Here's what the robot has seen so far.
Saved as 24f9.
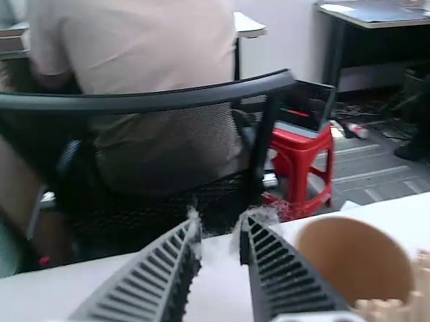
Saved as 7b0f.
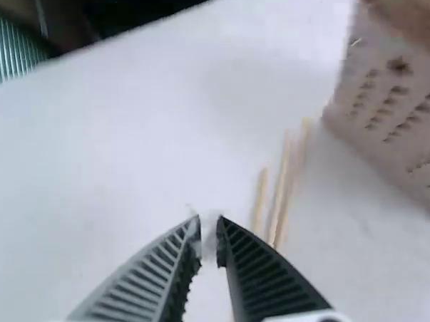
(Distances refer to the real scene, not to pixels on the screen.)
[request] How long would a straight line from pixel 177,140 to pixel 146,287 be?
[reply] About 23.0 cm apart.
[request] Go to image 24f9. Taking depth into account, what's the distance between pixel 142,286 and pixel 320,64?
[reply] ~222.3 cm
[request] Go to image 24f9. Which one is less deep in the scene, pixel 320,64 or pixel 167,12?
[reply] The closer one is pixel 167,12.
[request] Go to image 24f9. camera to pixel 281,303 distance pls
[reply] I'd estimate 8.3 cm.
